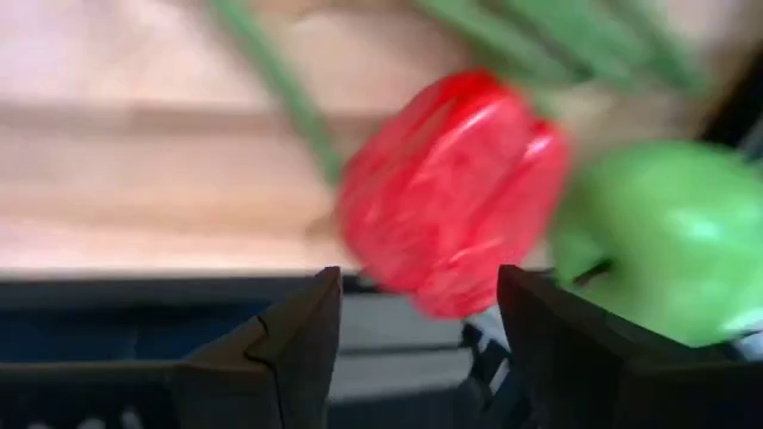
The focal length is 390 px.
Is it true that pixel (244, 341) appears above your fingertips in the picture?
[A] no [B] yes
A

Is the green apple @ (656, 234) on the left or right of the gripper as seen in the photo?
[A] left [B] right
B

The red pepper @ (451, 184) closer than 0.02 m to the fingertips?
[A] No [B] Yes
A

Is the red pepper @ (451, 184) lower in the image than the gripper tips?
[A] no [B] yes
A

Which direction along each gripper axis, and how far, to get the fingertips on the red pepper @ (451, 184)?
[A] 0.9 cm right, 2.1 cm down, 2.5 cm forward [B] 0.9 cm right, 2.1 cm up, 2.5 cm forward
B

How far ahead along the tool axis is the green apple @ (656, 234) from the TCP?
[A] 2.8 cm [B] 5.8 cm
A

